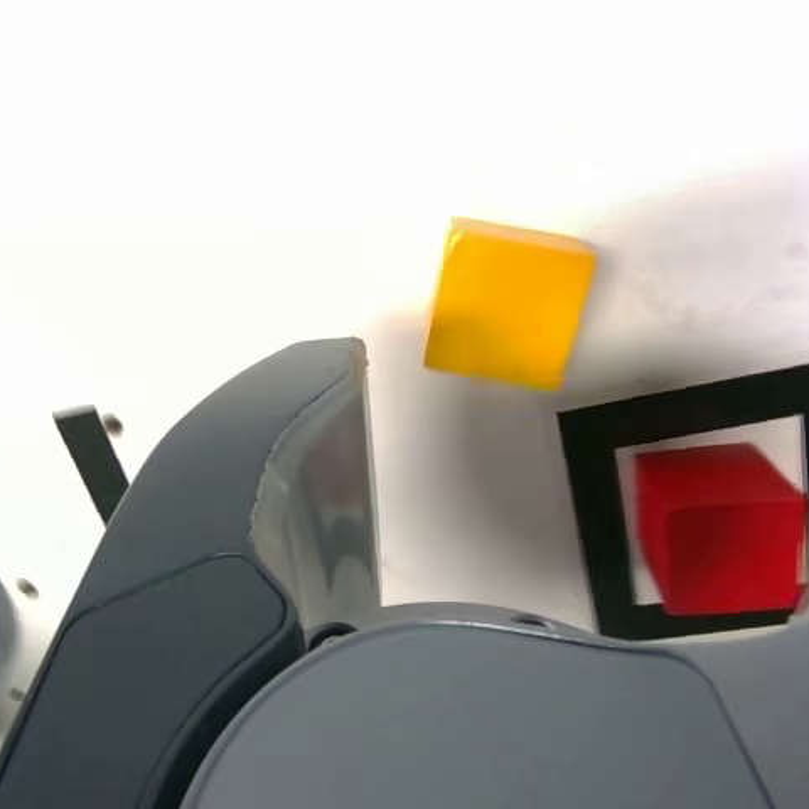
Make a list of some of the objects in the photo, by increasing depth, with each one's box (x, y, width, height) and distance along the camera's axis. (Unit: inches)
- yellow cube: [425, 217, 170, 172]; 7.2 in
- red cube: [635, 443, 172, 172]; 7.9 in

